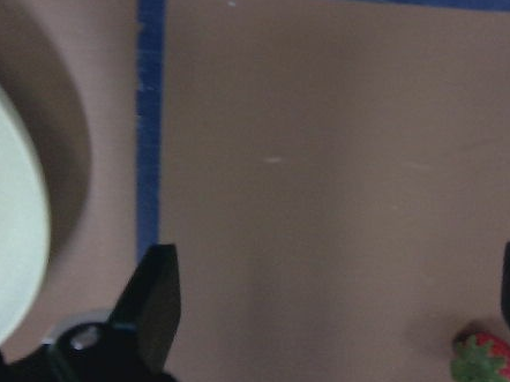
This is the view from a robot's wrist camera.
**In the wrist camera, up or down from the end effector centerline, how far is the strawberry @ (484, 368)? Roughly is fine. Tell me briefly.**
Estimate: 9 cm down.

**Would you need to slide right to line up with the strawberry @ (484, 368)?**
Yes

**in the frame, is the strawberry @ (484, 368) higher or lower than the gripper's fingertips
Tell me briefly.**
In the frame, the strawberry @ (484, 368) appears lower than the gripper's fingertips.

